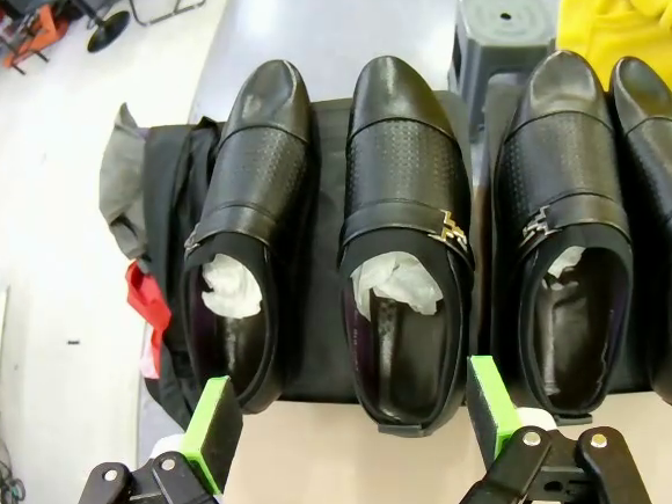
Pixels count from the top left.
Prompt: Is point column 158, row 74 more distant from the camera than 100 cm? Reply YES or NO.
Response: YES

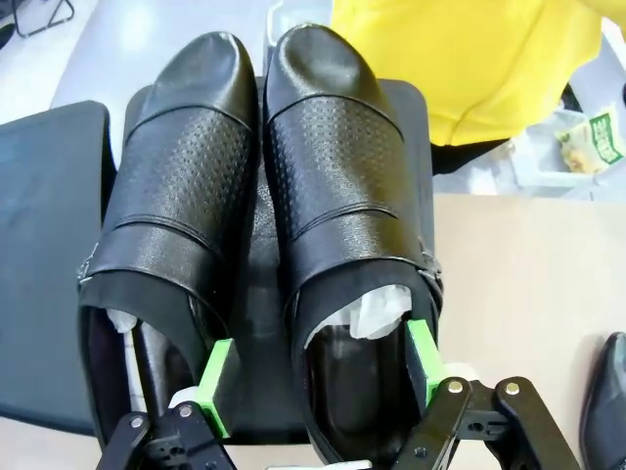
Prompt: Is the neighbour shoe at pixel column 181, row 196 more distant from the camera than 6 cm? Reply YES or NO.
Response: YES

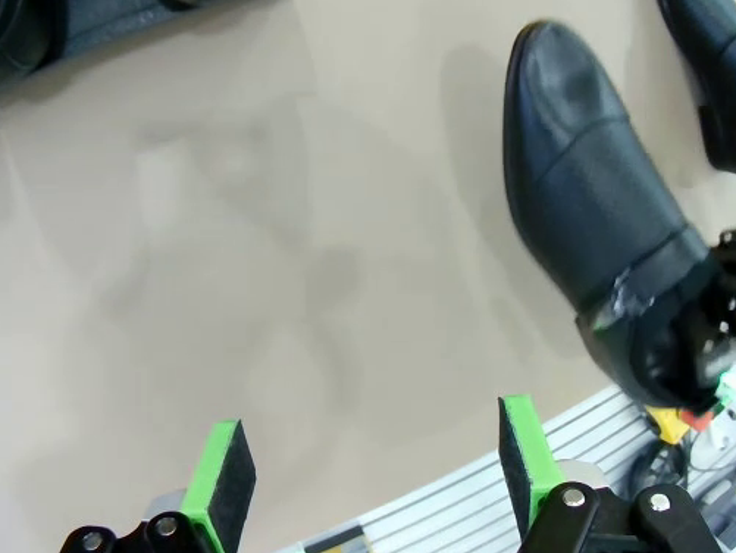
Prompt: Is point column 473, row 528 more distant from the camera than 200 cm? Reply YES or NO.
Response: NO

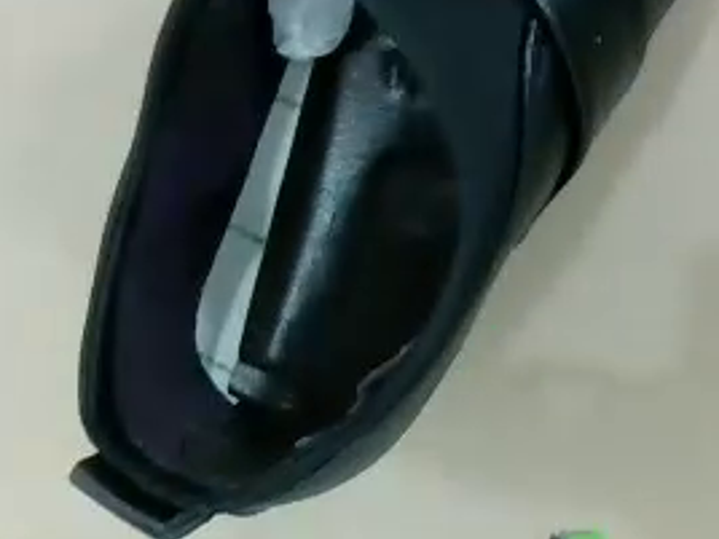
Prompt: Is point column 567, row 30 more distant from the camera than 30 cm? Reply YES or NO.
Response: NO

